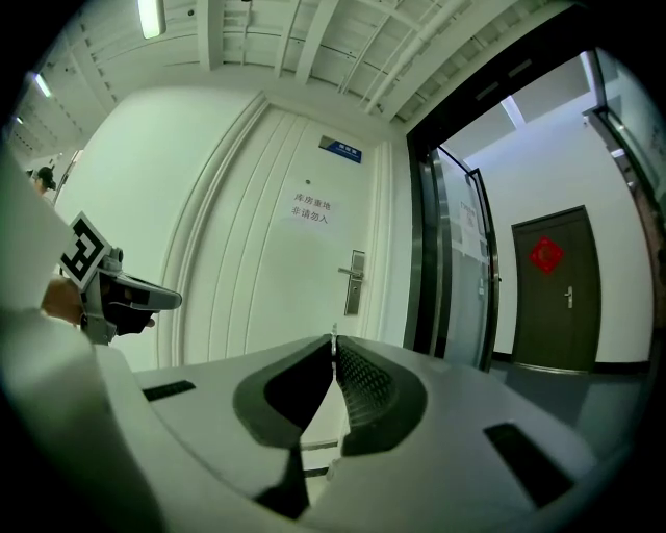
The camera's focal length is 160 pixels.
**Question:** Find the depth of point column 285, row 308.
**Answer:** about 670 mm

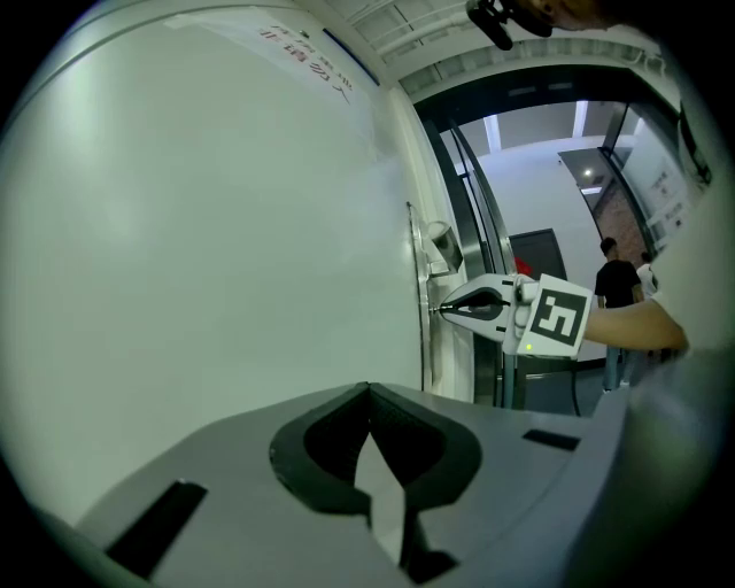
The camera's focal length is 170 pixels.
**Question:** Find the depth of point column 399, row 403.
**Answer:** about 78 mm

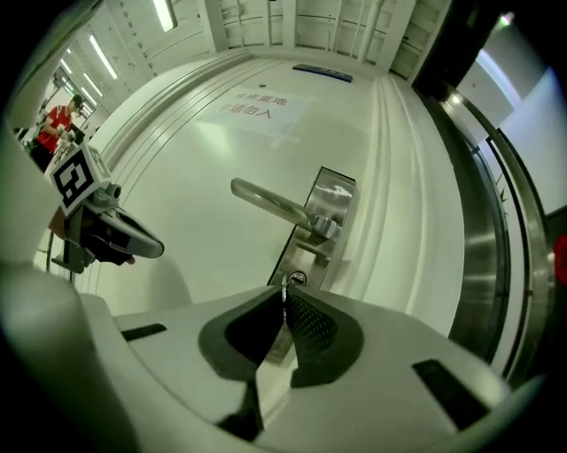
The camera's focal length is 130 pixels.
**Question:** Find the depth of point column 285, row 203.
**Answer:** about 143 mm

